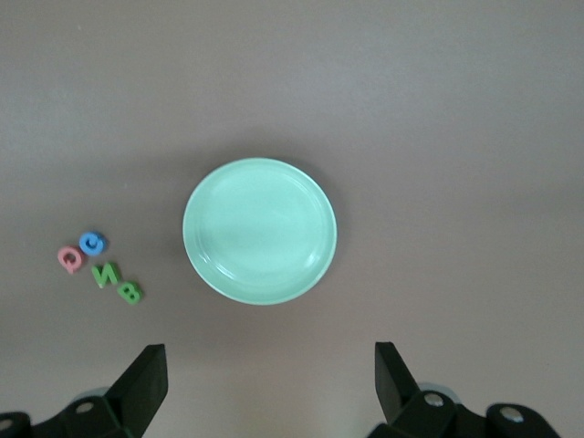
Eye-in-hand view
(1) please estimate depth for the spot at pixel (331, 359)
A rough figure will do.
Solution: Approximately 53 cm.
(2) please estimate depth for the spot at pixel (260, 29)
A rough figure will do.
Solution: Approximately 41 cm.
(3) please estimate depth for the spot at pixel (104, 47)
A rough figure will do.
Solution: Approximately 42 cm.
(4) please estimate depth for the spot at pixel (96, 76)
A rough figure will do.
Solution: Approximately 43 cm.
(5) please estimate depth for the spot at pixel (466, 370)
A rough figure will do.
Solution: Approximately 54 cm.
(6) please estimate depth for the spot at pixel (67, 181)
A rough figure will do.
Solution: Approximately 46 cm.
